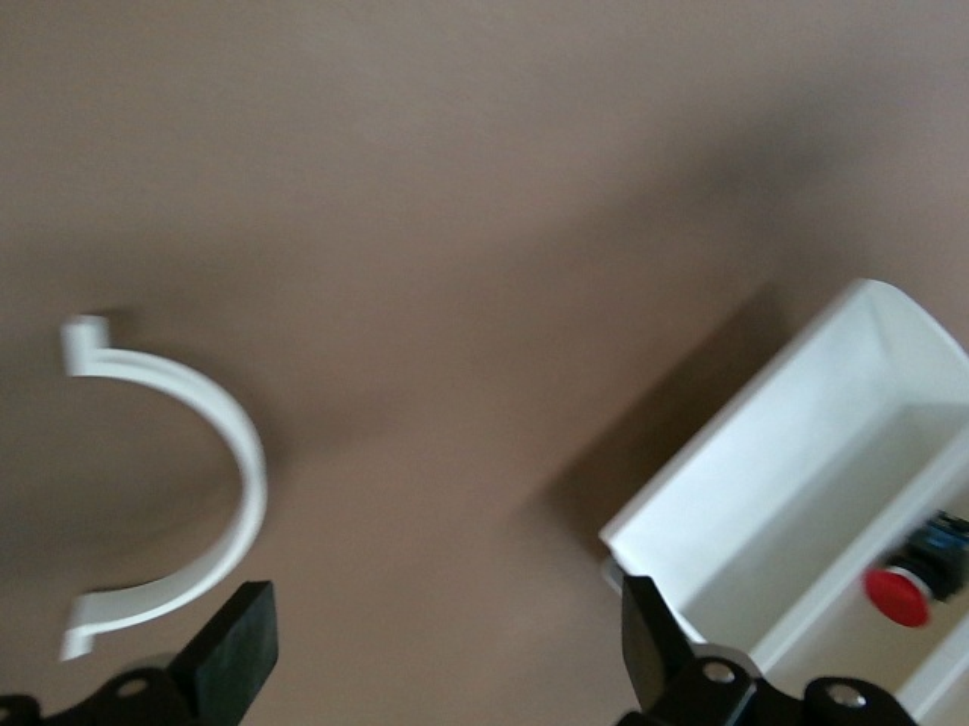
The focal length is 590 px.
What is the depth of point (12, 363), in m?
0.292
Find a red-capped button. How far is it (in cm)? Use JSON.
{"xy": [894, 589], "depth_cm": 36.3}
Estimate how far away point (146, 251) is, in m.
0.299
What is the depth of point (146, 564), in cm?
35.0
